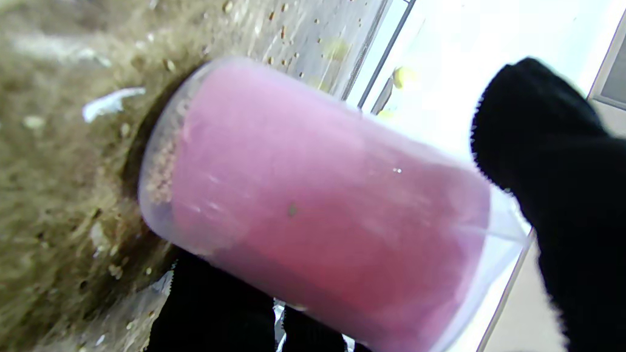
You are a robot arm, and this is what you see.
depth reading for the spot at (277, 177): 7 centimetres.
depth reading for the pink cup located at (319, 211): 7 centimetres.
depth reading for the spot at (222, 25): 10 centimetres.
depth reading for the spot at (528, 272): 50 centimetres.
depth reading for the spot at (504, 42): 55 centimetres.
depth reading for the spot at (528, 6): 54 centimetres.
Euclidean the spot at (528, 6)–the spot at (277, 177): 65 centimetres.
